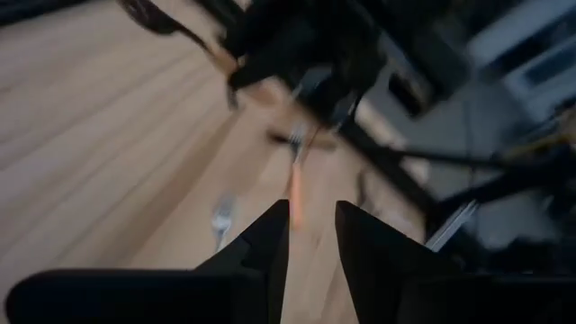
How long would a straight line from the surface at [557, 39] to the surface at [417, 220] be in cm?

589.7

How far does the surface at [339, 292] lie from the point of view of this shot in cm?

44.1

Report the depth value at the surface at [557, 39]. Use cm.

453.7

